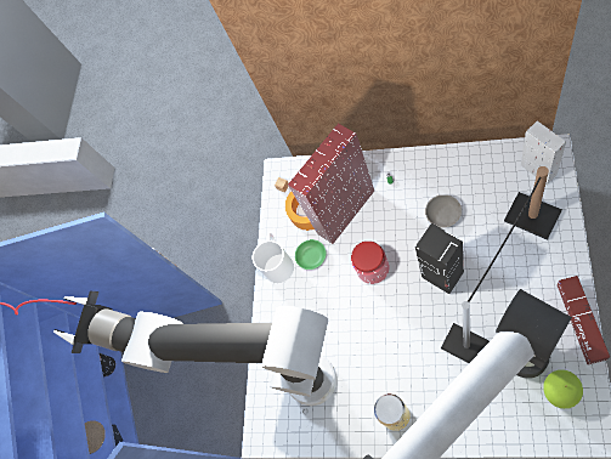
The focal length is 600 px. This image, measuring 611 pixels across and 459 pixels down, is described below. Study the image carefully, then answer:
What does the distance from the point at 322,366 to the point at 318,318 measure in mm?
482

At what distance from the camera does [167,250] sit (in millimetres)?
2456

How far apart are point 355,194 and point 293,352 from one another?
25.78 inches

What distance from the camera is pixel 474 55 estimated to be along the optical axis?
1.544 meters

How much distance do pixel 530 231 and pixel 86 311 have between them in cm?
102.0

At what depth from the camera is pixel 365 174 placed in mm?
1501

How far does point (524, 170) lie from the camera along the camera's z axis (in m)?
1.522

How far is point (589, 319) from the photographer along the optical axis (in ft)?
4.277

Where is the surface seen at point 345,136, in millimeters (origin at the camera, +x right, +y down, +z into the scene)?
(91, -209, 1351)

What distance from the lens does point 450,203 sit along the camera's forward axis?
1530 mm

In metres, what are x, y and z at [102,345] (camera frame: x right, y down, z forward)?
(-0.397, 0.228, 1.231)

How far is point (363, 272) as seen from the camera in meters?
1.439

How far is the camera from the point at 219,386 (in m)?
2.182

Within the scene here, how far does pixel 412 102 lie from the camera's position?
69.03 inches

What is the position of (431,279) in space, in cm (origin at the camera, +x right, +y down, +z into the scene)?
(30.5, 12.2, 143.5)

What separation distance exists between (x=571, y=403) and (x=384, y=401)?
0.394m

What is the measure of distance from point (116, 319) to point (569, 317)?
845 millimetres

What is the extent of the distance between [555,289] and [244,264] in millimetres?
1265
